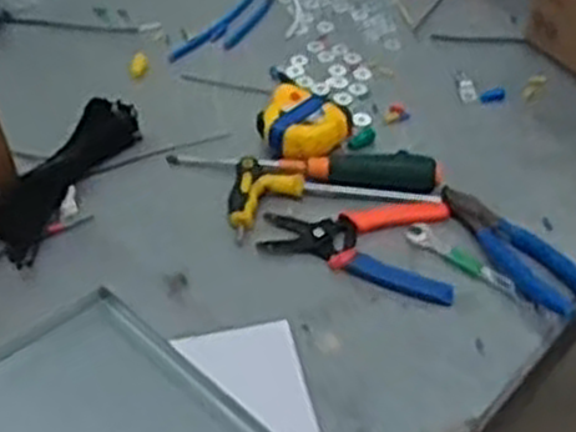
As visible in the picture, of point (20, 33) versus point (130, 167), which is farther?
point (20, 33)

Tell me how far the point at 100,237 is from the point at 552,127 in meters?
0.421

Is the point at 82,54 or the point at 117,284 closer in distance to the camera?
the point at 117,284

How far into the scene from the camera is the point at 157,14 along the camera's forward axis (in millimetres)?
1036

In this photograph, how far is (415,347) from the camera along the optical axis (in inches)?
27.56

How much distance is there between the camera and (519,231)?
772 millimetres

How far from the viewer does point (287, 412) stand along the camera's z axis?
2.145ft

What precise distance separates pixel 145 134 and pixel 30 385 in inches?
14.10

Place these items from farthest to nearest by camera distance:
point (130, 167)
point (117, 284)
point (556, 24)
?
point (556, 24), point (130, 167), point (117, 284)

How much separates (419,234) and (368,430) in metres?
0.198

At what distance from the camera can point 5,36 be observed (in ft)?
3.295

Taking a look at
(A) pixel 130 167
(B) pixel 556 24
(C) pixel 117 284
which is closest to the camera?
(C) pixel 117 284

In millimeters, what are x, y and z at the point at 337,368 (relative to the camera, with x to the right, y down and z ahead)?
(35, 108, 686)

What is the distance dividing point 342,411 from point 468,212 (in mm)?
225

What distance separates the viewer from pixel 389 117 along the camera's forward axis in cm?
91.7

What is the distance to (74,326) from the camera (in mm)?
602

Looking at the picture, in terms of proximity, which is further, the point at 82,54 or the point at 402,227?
the point at 82,54

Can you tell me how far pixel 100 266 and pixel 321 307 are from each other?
175 mm

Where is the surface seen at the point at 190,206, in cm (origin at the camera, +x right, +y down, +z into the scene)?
(-7.9, -0.7, 81.4)

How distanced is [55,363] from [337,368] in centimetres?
20.3

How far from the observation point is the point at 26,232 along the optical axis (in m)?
0.783

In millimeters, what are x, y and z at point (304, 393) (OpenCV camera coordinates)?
(12, 122, 666)

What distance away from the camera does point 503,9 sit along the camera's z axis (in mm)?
1059
